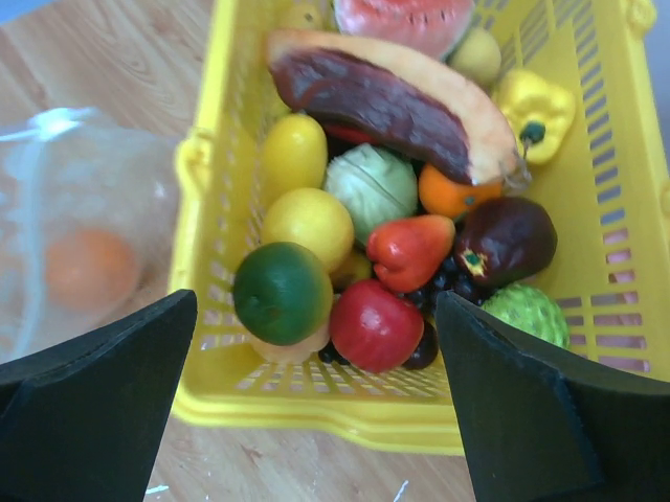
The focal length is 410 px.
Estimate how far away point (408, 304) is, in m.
0.349
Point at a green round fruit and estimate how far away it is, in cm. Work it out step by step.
Location: (281, 294)
Opposite edges: (282, 243), (282, 345)
Size in the image = 345 - 243 = 102 px
Physical size ≈ 7.3 cm
Distance = focal length × physical size / size in the image = 410 × 7.3 / 102 = 29.3 cm
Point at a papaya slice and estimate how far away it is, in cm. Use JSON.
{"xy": [377, 99], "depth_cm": 35.9}
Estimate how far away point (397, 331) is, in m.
0.334
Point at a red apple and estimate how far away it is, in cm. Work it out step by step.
Location: (376, 325)
Opposite edges: (349, 362), (398, 297)
Size in the image = √((398 - 349)² + (362 - 297)²) = 81 px
Physical size ≈ 6.9 cm
Distance = focal length × physical size / size in the image = 410 × 6.9 / 81 = 34.9 cm
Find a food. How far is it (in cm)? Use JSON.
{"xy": [372, 187], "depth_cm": 36.6}
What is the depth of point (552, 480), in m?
0.074
